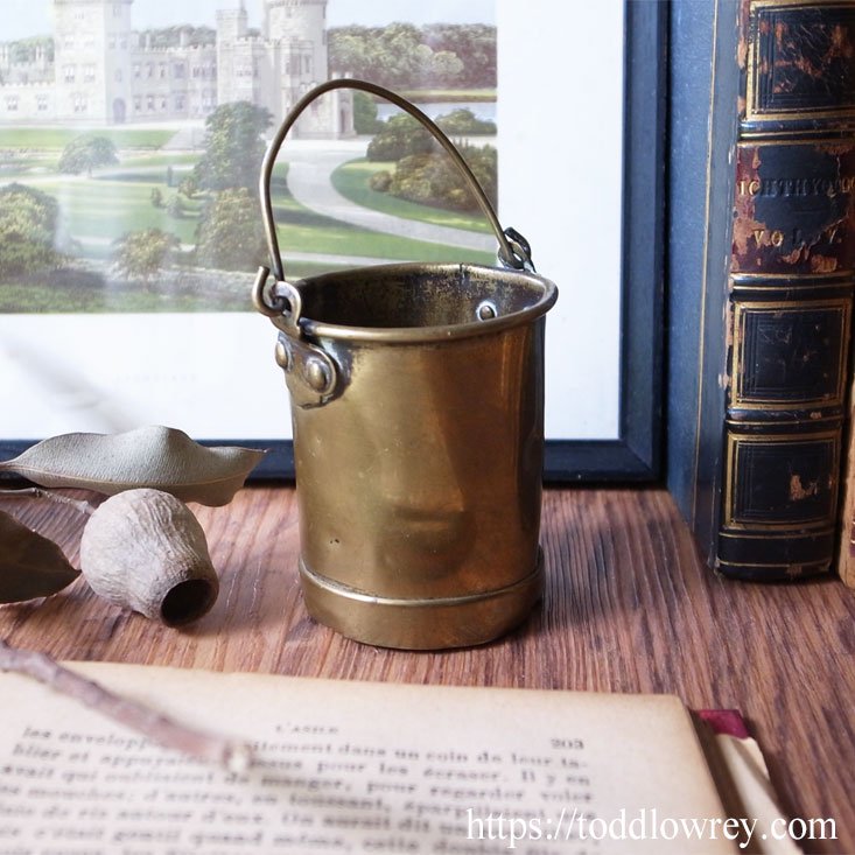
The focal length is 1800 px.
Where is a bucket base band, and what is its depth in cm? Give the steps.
Location: (421, 612)
Edge pixels: (309, 612), (531, 608)
Span in pixels = √((531 − 309)² + (612 − 608)²) = 222 px
Actual span ≈ 4.8 cm
Depth = focal length × actual span ÷ span in pixels = 1800 × 4.8 ÷ 222 = 38.9 cm
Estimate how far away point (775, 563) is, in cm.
41.8
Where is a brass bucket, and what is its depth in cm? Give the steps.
Location: (413, 434)
Edge pixels: (380, 89), (436, 644)
Span in pixels = √((436 − 380)² + (644 − 89)²) = 558 px
Actual span ≈ 11.9 cm
Depth = focal length × actual span ÷ span in pixels = 1800 × 11.9 ÷ 558 = 38.4 cm
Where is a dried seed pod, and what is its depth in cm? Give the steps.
Location: (149, 556)
Edge pixels: (97, 509), (209, 609)
Span in pixels = √((209 − 97)² + (609 − 509)²) = 150 px
Actual span ≈ 3.3 cm
Depth = focal length × actual span ÷ span in pixels = 1800 × 3.3 ÷ 150 = 39.6 cm
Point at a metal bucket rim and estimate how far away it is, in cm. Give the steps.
Location: (439, 330)
Edge pixels: (301, 319), (555, 300)
Span in pixels = √((555 − 301)² + (319 − 300)²) = 255 px
Actual span ≈ 5.2 cm
Depth = focal length × actual span ÷ span in pixels = 1800 × 5.2 ÷ 255 = 36.7 cm
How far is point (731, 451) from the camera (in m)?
0.41
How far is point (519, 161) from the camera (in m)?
0.46
